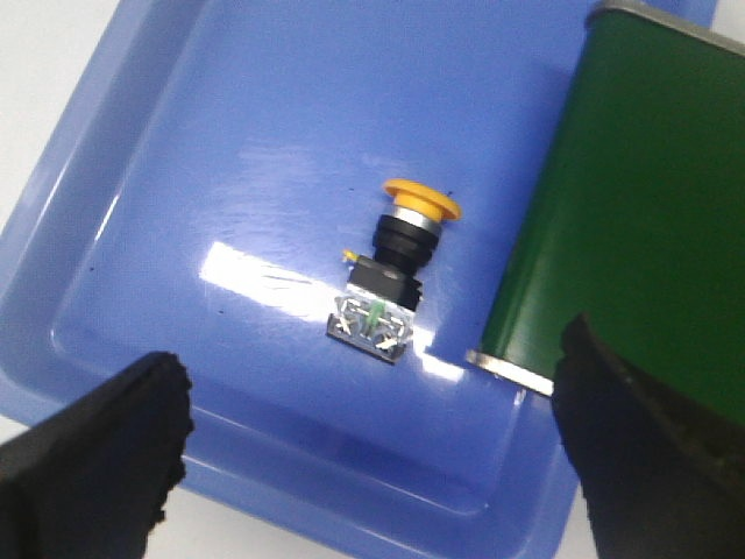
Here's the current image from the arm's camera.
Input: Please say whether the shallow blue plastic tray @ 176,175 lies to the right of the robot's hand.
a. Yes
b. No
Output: b
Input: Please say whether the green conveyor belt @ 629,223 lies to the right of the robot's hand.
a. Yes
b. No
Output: a
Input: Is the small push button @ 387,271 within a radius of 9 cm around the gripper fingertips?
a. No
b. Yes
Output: a
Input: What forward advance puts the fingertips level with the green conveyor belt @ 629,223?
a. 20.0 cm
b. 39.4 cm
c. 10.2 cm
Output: c
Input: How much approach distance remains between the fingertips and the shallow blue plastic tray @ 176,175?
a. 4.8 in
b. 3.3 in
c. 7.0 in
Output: c
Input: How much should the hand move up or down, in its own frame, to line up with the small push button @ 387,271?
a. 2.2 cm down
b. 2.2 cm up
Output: a
